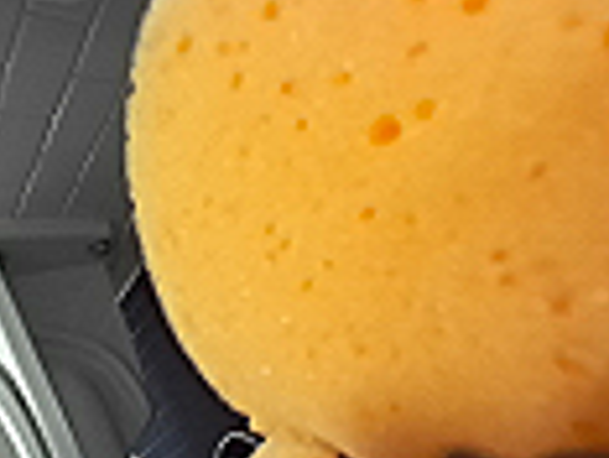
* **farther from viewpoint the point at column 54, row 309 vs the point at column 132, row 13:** the point at column 54, row 309
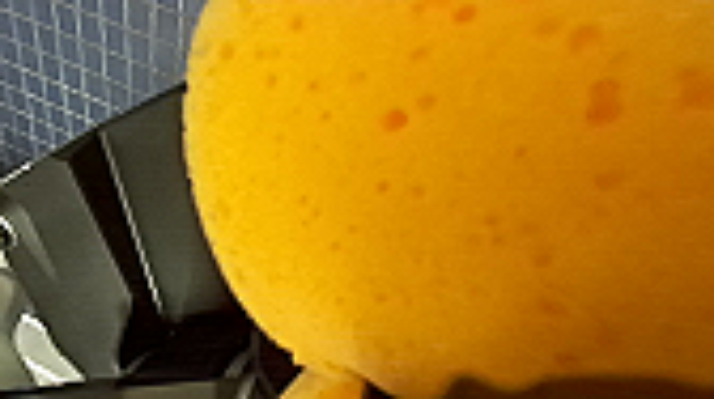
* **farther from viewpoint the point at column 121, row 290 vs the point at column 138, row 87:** the point at column 138, row 87
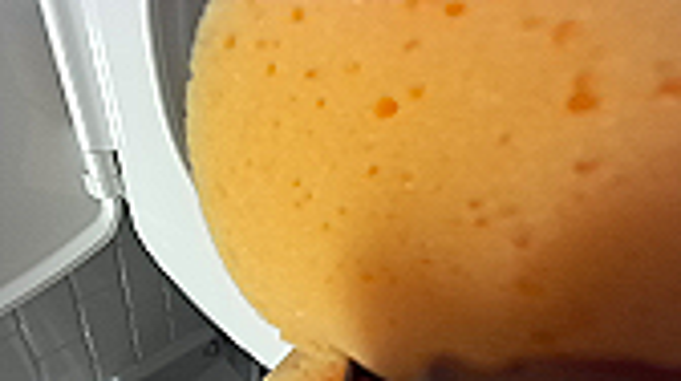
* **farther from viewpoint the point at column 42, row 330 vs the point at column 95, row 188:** the point at column 42, row 330
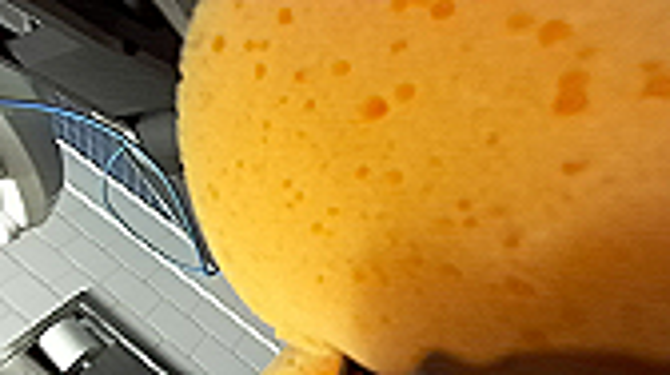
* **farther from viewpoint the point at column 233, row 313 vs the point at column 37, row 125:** the point at column 233, row 313
